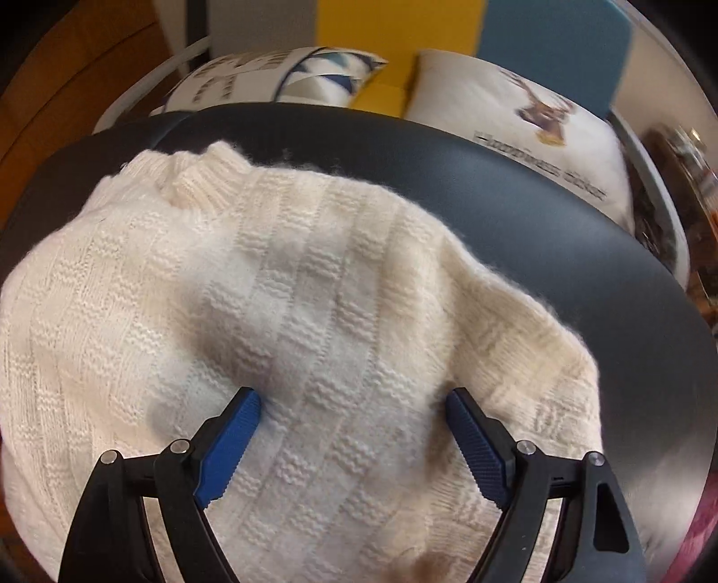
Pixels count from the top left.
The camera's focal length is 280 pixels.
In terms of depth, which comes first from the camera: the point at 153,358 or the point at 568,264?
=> The point at 153,358 is nearer the lens.
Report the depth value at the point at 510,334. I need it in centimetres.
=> 11.1cm or so.
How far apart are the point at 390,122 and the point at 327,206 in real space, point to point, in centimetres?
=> About 16.9cm, straight-line.
